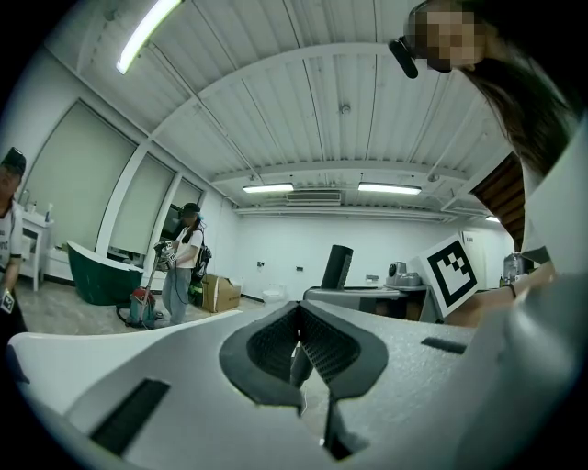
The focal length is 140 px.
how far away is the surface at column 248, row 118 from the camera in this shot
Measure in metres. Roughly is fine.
1.6
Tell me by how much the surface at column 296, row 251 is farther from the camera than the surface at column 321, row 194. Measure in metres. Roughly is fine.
0.7
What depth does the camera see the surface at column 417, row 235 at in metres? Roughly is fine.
3.0
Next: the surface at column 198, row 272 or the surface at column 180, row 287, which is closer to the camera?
surface at column 180, row 287
